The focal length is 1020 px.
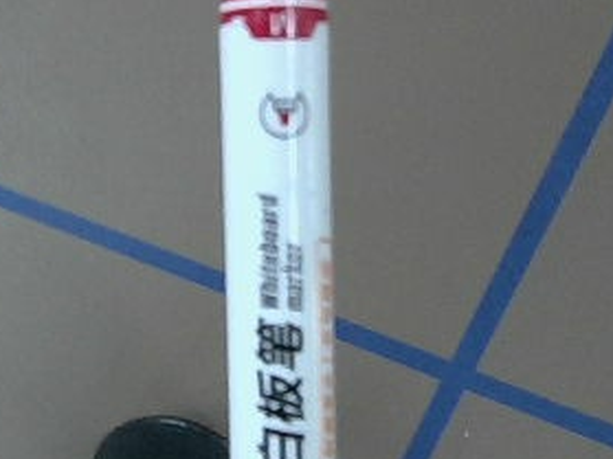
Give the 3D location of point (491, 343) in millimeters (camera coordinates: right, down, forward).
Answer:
(72, 44, 413)

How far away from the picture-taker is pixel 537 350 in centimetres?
41.1

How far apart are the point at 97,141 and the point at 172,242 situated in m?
0.052

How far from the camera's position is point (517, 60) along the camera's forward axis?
0.363 m

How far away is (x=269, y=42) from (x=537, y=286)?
29.0 centimetres

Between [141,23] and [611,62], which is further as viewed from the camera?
[141,23]

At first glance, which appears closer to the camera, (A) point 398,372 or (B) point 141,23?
(B) point 141,23

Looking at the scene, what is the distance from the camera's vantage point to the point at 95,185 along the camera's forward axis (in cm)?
41.6

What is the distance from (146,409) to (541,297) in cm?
18.1

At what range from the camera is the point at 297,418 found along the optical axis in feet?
0.440

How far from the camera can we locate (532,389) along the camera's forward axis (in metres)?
0.419

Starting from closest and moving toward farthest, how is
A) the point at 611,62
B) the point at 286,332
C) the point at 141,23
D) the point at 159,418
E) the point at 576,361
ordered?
the point at 286,332, the point at 611,62, the point at 141,23, the point at 576,361, the point at 159,418

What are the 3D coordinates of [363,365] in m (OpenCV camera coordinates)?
(0.023, 0.056, 0.430)

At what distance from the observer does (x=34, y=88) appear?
1.317 feet

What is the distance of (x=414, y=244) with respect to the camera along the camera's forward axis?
0.401m

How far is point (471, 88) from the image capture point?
370 millimetres

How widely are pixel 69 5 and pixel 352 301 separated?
0.163 metres

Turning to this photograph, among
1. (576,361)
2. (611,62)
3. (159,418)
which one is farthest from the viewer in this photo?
(159,418)

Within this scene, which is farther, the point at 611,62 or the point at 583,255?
the point at 583,255

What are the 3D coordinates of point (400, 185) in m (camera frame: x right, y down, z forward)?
(0.036, -0.017, 0.391)

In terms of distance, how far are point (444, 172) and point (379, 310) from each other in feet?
0.217

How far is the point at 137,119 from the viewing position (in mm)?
399

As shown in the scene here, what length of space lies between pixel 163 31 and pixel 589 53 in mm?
154
